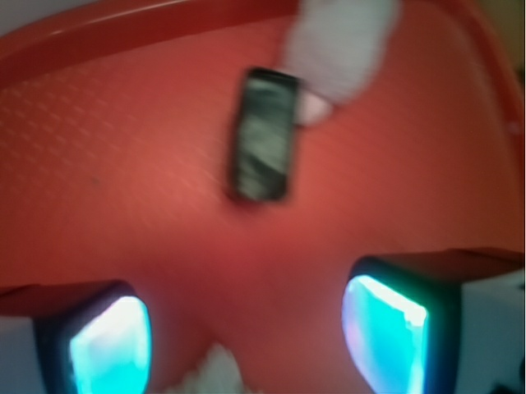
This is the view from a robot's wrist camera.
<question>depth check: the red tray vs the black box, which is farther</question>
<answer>The red tray</answer>
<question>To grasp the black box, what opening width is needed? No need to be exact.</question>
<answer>2 cm</answer>
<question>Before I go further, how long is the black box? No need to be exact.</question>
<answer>5 cm</answer>
